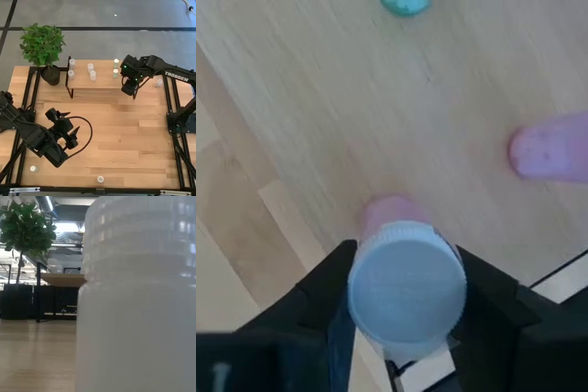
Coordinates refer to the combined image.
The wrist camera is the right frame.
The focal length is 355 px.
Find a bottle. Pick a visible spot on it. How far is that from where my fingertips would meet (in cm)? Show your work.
Where the fingertips would meet: at (397, 253), depth ≈ 10.9 cm
Bottle: at (407, 293), depth ≈ 7.7 cm
Forward = object depth - fingertip depth = 7.7 - 10.9 = -3.2 cm
Right of the fingertips ≈ -0.1 cm
Down from the fingertips ≈ 0.3 cm
Straight-line distance = √(forward² + right² + down²) = √((-3.2)² + (-0.1)² + 0.3²) = 3.2 cm
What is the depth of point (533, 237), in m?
0.144
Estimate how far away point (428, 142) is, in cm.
13.6
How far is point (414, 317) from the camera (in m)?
0.078
